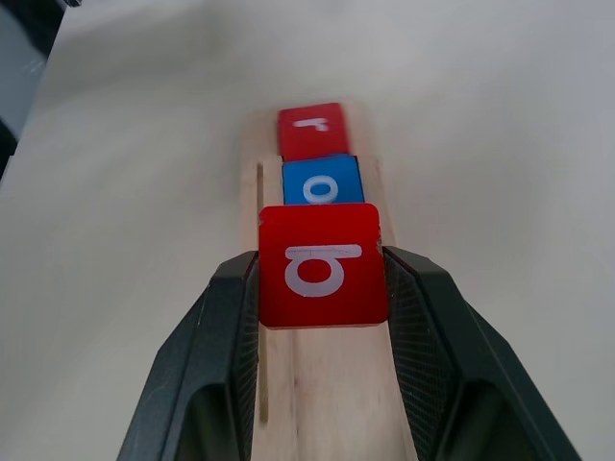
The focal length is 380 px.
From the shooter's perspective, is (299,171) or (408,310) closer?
(408,310)

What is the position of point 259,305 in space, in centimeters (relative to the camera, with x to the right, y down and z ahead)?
(-1.0, 1.9, 9.5)

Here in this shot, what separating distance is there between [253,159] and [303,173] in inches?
1.28

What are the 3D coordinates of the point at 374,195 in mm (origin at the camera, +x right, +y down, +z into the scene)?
(31, -15, 164)

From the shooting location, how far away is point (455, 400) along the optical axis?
2.34 inches

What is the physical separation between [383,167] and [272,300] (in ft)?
0.353

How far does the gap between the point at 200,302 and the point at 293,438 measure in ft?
0.253

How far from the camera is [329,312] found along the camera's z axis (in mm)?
93

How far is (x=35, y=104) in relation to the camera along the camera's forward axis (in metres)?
0.247

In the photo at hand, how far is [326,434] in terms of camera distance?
122 millimetres

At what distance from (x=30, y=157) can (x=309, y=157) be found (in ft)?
0.559

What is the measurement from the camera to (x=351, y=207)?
10.5 cm

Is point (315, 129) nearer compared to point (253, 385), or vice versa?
point (253, 385)

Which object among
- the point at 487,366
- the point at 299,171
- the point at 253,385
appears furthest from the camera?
the point at 299,171

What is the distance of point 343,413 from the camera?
0.123m

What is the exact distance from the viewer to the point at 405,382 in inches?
3.30

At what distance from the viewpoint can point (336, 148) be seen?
0.168 metres

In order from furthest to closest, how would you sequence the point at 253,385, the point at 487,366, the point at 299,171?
the point at 299,171 → the point at 253,385 → the point at 487,366

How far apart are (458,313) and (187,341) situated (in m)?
0.047

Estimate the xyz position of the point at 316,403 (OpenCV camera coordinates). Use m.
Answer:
(0.005, 0.058, 0.126)

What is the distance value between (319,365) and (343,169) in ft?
0.258

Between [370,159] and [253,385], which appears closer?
[253,385]

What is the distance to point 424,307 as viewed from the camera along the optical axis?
69 millimetres
